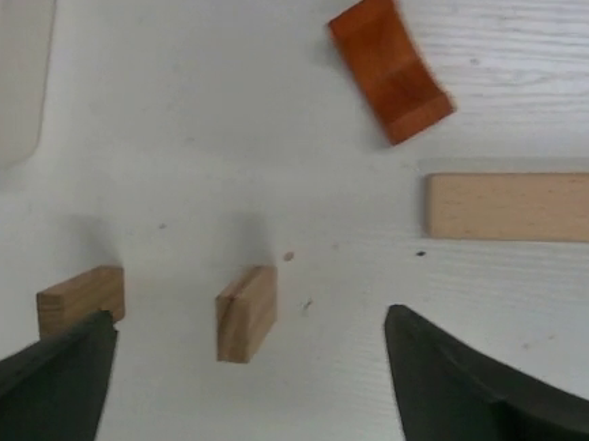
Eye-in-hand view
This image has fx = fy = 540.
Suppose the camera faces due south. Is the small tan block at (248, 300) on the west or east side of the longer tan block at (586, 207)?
east
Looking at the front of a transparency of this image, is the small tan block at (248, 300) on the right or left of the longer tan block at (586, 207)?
left
